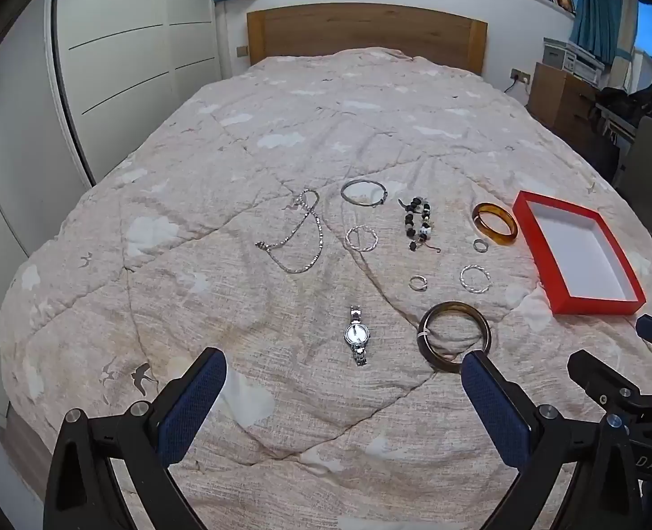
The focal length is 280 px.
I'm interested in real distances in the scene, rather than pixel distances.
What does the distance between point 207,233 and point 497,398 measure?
14.17 inches

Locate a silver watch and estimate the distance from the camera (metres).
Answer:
(357, 336), 0.251 metres

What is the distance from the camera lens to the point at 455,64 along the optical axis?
1290 millimetres

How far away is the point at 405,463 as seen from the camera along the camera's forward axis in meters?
0.17

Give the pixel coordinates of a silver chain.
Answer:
(297,234)

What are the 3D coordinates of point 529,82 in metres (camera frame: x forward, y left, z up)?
(1.252, -1.431, 1.338)

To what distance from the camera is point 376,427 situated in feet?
0.64

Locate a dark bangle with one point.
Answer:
[454, 336]

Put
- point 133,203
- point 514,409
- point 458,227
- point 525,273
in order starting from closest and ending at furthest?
point 514,409, point 525,273, point 458,227, point 133,203

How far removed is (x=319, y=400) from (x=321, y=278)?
12.9 centimetres

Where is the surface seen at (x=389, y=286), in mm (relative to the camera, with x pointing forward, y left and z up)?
(283, -66, -22)

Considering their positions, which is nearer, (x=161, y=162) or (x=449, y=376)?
(x=449, y=376)

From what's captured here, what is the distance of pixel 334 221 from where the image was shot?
0.35 meters

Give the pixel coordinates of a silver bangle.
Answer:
(364, 192)

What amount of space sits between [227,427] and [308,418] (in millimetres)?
72

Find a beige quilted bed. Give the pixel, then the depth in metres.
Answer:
(248, 154), 0.502 metres

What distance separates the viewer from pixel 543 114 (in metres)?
1.21

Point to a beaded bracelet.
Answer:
[417,222]

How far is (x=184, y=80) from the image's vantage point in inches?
46.37

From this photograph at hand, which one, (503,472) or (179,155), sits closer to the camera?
(503,472)

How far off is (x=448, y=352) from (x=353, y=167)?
0.33 meters

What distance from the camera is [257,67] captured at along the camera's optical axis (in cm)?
122.9

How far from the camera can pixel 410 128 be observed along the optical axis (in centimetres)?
58.6
